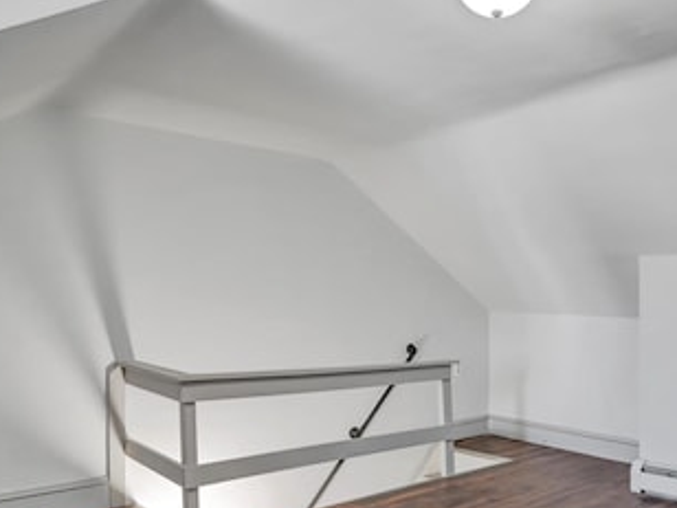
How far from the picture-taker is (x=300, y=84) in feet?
10.8

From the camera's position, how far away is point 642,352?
3.59m

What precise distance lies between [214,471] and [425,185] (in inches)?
88.1

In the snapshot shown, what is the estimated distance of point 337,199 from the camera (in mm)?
4654

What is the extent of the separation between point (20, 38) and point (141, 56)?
0.67 meters

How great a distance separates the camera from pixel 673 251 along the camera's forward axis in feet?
11.4

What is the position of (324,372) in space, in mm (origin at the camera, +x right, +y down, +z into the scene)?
(-50, 594, 3252)

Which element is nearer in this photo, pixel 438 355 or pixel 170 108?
pixel 170 108

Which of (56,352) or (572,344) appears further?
(572,344)

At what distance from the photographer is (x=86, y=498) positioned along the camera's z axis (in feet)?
11.8

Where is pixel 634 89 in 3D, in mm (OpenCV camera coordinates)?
(1312, -727, 2786)

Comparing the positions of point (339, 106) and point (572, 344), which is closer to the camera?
point (339, 106)

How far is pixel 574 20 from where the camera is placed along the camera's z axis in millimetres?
2351

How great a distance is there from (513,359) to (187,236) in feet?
8.85

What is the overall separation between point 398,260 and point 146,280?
182 centimetres

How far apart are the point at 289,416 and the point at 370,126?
1931 mm

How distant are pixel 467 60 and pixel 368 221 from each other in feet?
6.85

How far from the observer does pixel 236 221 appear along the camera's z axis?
423 cm

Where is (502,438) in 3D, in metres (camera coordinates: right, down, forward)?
(1.34, 1.51, 5.08)

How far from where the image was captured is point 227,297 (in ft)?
13.6

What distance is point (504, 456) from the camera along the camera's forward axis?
4.51 meters
